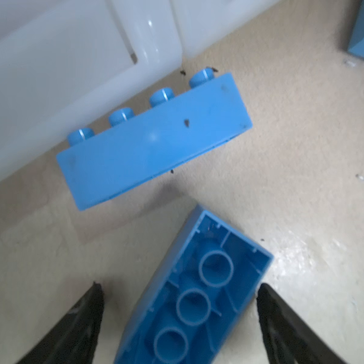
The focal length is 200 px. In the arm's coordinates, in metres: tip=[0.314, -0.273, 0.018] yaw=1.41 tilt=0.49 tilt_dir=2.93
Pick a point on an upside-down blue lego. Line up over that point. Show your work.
Upside-down blue lego: pixel (193, 302)
Where the gripper would land: (178, 293)
Offset right in the image ≈ 0.005 m
Offset up in the image ≈ 0.006 m (measured parallel to the ground, though from here the point appears below the landing spot)
Image right, in the arm's axes = (cos(yaw), sin(yaw)) = (cos(1.41), sin(1.41)) = (0.160, 0.987)
Image up, in the arm's axes = (-sin(yaw), cos(yaw)) = (-0.987, 0.160)
Move = offset right × image right + offset up × image up = 0.005 × (0.160, 0.987) + 0.006 × (-0.987, 0.160) = (-0.005, 0.006) m
Goal = tip + move = (0.314, -0.273) + (-0.005, 0.006) = (0.309, -0.267) m
Distance to move = √((-0.005)² + 0.006²) = 0.008 m
Lined up already (within 0.02 m)? 0.008 < 0.02, so yes
